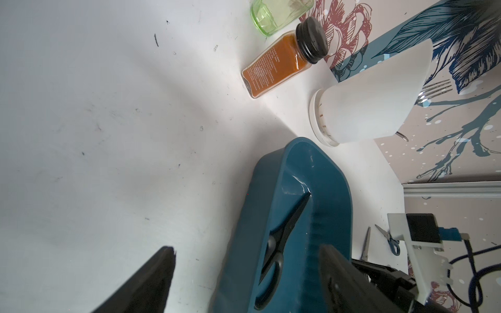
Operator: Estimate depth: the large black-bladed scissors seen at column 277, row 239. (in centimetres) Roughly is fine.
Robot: Roughly 24 centimetres
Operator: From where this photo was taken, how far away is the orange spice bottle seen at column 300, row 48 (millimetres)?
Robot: Roughly 189 millimetres
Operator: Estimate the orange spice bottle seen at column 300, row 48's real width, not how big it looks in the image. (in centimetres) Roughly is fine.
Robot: Roughly 4 centimetres
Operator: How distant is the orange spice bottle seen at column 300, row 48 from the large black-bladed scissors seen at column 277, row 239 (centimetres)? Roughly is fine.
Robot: Roughly 22 centimetres
